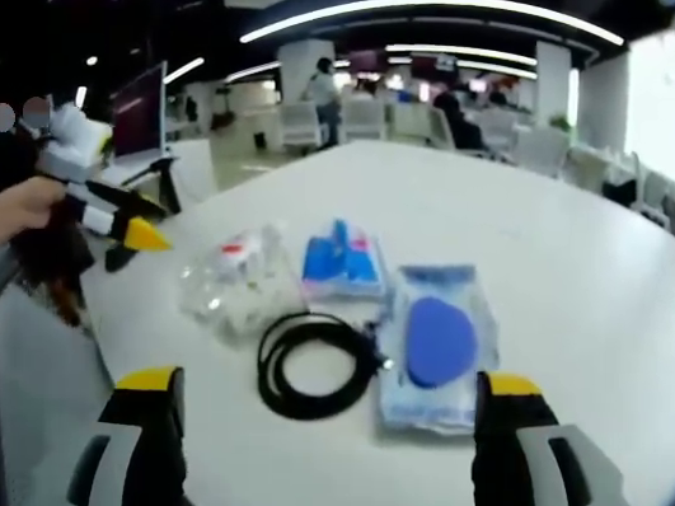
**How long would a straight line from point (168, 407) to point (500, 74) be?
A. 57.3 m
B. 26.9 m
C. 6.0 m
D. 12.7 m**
C.

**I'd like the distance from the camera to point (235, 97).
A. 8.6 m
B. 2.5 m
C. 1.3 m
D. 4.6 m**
D.

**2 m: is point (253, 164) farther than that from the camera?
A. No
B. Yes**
B.

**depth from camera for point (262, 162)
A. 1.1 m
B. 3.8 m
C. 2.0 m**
B.

